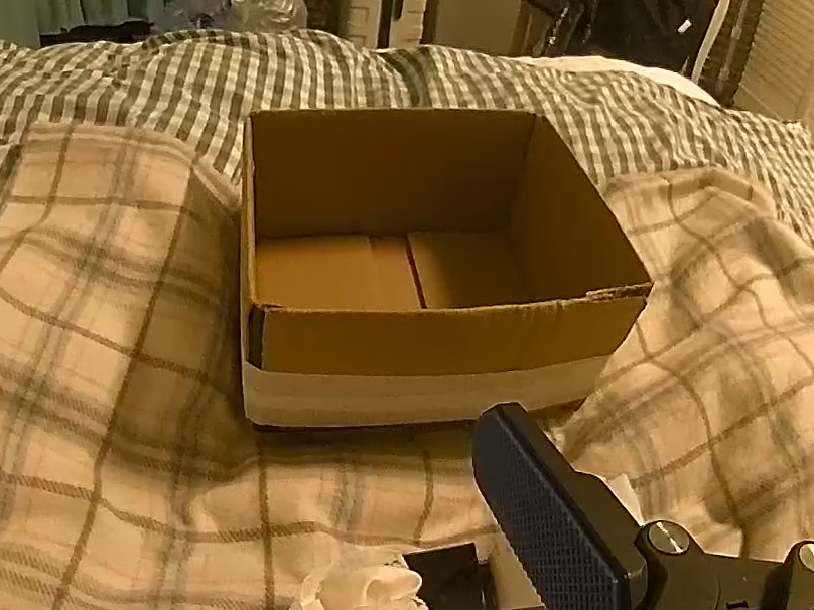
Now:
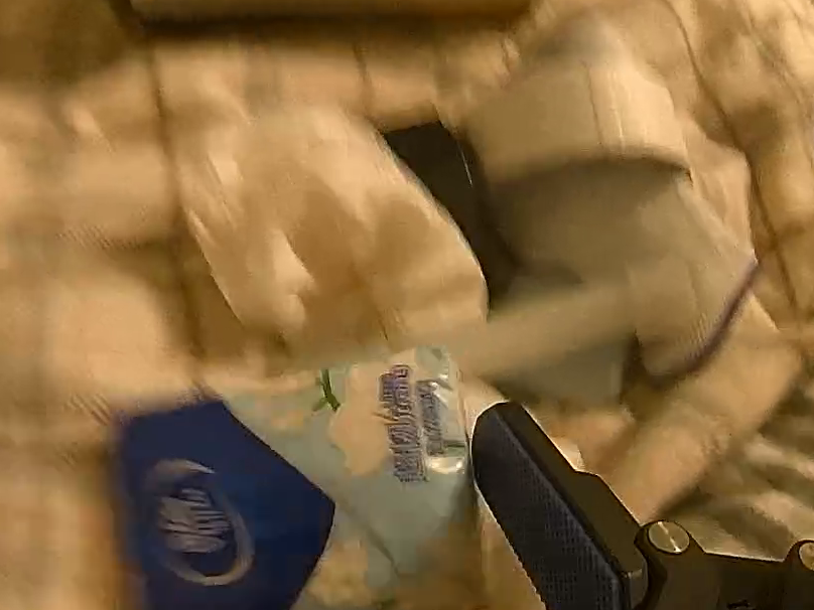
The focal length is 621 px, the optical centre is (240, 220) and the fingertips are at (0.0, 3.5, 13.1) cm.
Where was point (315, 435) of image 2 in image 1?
out of view
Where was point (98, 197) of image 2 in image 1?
[212, 591]
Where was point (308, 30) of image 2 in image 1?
[390, 452]
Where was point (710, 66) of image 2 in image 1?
[725, 450]
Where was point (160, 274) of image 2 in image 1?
out of view
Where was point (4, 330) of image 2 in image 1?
out of view
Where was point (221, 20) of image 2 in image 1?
[319, 429]
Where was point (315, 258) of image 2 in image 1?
out of view
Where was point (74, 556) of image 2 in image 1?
out of view
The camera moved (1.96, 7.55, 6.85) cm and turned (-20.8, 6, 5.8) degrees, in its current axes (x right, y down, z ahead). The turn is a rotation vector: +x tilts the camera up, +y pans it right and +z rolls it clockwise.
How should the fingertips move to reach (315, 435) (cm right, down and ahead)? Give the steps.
Match in image 1: out of view, so can't triangulate
Depth ≈ 11.0 cm
Right of the camera ≈ 1.4 cm
Down from the camera ≈ 4.0 cm
Offset = (right, down, depth) - fingertips = (1.4, 4.0, 11.0) - (0.0, 3.5, 13.1) = (1.4, 0.5, -2.1) cm
Between the fingers? yes
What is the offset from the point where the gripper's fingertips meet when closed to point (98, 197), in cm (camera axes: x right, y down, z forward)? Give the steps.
Match in image 1: (212, 591)
Lens distortion: too large to triangulate
Depth ≈ 20.2 cm
Right of the camera = (x - centre x) * depth / focal length = (98 - 240) * 20.2 / 621 = -4.6 cm
Down from the camera = (y - centre y) * depth / focal length = (197 - 220) * 20.2 / 621 = -0.7 cm
Offset = (right, down, depth) - fingertips = (-4.6, -0.7, 20.2) - (0.0, 3.5, 13.1) = (-4.6, -4.2, 7.1) cm
Between the fingers? no
